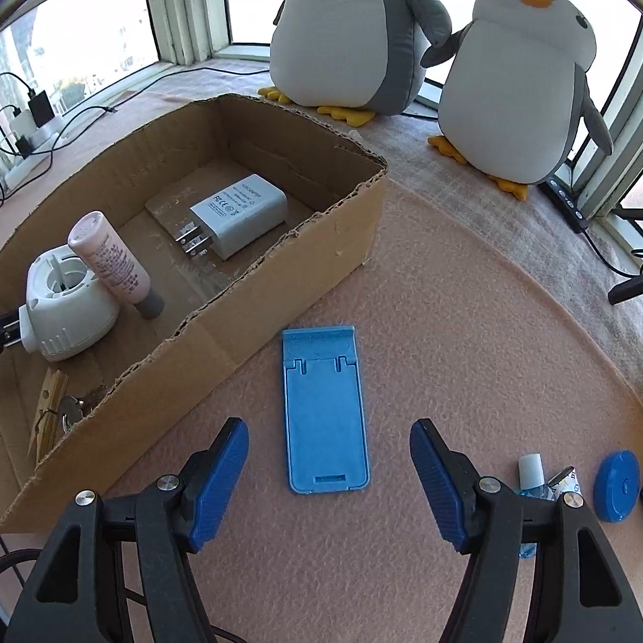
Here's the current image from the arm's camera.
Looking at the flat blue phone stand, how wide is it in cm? 3.6 centimeters.
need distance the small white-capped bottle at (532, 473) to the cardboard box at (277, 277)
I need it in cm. 15.1 centimeters.
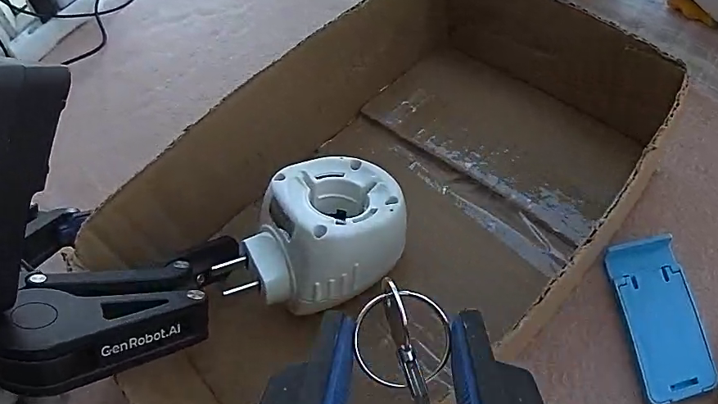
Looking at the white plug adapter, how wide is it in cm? 7.0 centimeters.
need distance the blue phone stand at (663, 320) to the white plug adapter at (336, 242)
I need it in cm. 14.6 centimeters.
